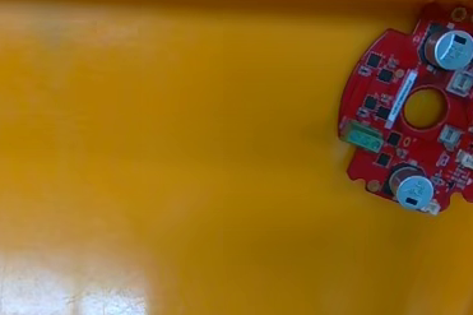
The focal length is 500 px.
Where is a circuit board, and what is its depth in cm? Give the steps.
Pixel: (427, 109)
Edges: (423, 9), (423, 211)
Apparent span = 211 - 9 = 202 px
Actual span ≈ 8.9 cm
Depth = focal length × actual span / apparent span = 500 × 8.9 / 202 = 22.0 cm
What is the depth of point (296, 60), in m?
0.226
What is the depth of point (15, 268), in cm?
26.4
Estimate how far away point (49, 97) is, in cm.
23.0
